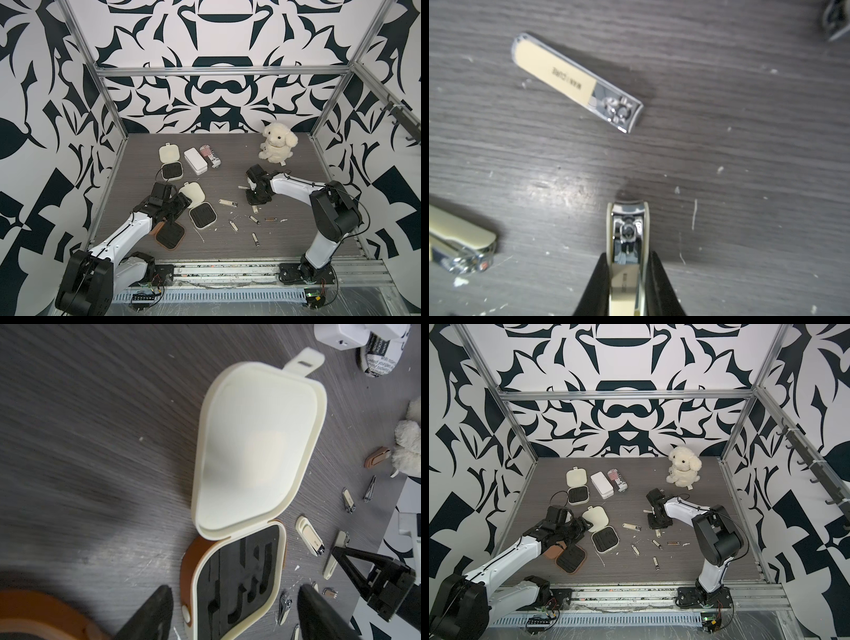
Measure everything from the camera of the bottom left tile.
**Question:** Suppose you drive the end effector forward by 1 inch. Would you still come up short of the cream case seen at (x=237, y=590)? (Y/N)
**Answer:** Y.

